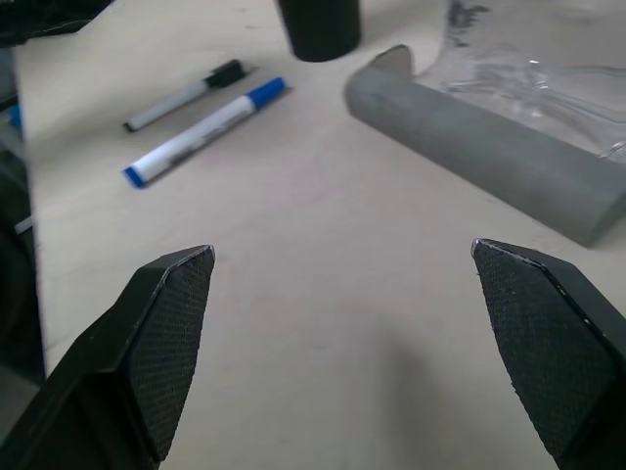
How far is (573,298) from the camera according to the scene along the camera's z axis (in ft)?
0.22

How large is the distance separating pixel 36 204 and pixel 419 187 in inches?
10.24

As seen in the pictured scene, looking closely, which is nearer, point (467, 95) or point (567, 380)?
point (567, 380)

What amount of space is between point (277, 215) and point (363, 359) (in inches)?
3.61

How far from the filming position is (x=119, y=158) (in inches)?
11.15

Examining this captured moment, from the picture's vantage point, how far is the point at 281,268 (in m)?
0.18

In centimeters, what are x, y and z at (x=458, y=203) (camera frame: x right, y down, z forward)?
(6.9, -1.5, 18.4)

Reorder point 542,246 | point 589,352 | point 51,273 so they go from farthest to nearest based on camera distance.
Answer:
point 51,273
point 542,246
point 589,352

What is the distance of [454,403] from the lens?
12.2 cm

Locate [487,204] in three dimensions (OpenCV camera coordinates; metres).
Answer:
(0.081, -0.014, 0.179)

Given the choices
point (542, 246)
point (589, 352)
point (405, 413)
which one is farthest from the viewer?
point (542, 246)

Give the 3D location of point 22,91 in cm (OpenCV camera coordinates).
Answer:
(-31.9, -15.8, 42.1)

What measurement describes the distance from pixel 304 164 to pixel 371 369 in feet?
0.42

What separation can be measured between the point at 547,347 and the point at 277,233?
0.14 meters

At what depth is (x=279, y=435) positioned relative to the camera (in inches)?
5.12

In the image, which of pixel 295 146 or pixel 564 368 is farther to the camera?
pixel 295 146

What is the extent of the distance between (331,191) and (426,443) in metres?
0.13

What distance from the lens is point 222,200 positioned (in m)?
0.22

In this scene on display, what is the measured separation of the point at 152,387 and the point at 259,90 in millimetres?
252

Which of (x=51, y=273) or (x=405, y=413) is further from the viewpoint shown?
(x=51, y=273)

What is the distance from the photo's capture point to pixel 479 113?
18.6cm

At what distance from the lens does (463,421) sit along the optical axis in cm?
11.7

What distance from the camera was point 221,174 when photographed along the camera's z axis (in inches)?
9.46
